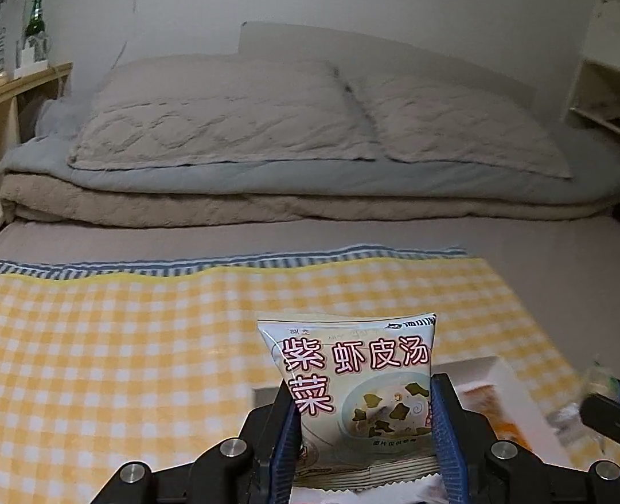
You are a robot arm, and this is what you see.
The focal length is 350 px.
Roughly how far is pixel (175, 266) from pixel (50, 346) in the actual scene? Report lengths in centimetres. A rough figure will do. 26
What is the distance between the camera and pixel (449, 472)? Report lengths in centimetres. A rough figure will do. 7
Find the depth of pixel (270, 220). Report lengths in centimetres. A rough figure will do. 76
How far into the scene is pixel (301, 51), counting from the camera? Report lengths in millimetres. 1095
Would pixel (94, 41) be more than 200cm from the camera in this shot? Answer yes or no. no
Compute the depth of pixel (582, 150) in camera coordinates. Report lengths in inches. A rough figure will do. 41
